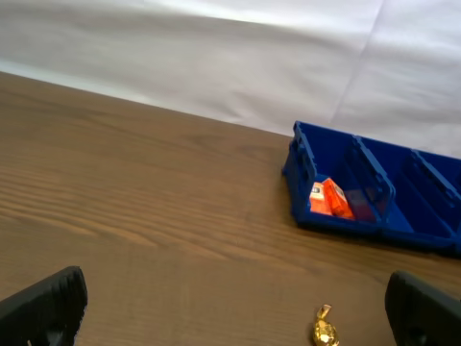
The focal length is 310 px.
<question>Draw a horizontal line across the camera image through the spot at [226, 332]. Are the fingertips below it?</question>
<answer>No.</answer>
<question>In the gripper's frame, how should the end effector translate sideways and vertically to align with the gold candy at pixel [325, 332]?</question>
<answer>Shift 75 millimeters right and 166 millimeters down.</answer>
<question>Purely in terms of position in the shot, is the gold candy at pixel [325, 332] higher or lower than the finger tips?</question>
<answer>In the shot, the gold candy at pixel [325, 332] appears lower than the finger tips.</answer>
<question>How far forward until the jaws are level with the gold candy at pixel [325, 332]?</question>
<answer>It's 111 millimeters.</answer>
